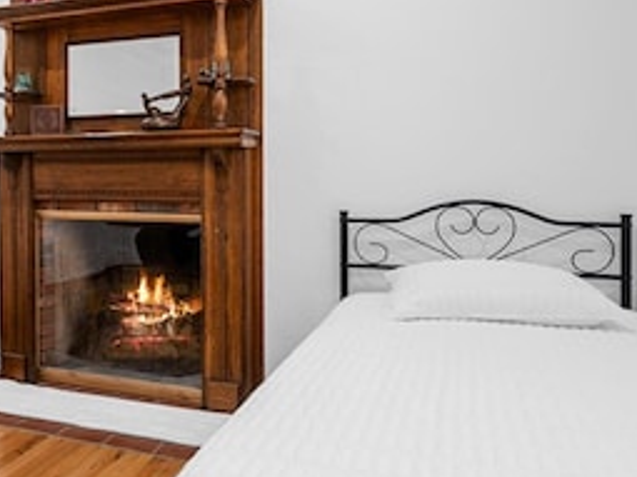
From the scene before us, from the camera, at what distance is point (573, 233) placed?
2850mm

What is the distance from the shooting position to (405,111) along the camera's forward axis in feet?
9.61

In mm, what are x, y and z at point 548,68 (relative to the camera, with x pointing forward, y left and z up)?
(2827, -843, 657)

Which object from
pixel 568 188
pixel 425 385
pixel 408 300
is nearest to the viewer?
pixel 425 385

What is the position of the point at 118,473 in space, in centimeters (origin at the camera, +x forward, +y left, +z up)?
(231, 71, -83)

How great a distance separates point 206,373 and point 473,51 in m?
1.72

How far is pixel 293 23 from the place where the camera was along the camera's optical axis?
3.00m

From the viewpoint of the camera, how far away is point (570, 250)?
285cm

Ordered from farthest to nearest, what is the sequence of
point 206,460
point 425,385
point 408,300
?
point 408,300
point 425,385
point 206,460

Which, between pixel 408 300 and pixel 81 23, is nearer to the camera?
pixel 408 300

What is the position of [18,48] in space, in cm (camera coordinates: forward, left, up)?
(312, 149, 95)

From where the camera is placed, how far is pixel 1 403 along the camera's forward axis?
2837 mm

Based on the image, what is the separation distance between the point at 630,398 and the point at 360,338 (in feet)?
2.28

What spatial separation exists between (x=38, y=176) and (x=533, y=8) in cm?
224

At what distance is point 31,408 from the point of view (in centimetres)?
282

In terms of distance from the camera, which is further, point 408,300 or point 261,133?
point 261,133

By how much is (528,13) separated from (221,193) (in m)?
1.39

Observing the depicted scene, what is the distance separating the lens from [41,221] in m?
3.11

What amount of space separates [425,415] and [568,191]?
1.73 meters

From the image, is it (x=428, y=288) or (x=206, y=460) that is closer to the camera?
(x=206, y=460)

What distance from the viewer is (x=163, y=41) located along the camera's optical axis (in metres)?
3.04

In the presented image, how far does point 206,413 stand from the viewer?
2.89m

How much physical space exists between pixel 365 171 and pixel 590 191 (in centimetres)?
83
